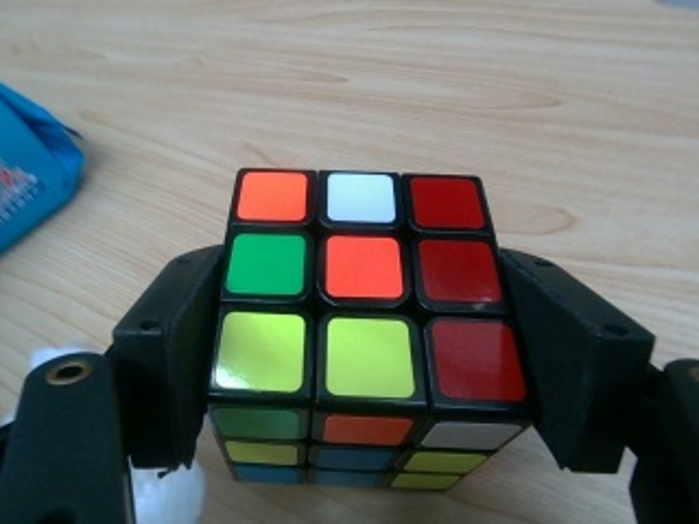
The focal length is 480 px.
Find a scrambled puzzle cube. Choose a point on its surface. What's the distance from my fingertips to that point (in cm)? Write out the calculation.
Where the fingertips would meet: pixel (346, 289), depth: about 11.2 cm
Scrambled puzzle cube: pixel (370, 394), depth: about 7.6 cm
Ahead = object depth - fingertip depth = 7.6 - 11.2 = -3.6 cm
Right of the fingertips: about 0.1 cm
Down from the fingertips: about 1.5 cm
Distance = sqrt(ahead^2 + right^2 + down^2) = sqrt((-3.6)^2 + 0.1^2 + 1.5^2) = 3.9 cm
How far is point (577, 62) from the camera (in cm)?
20.9
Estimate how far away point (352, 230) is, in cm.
9.6
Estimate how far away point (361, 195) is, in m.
0.10
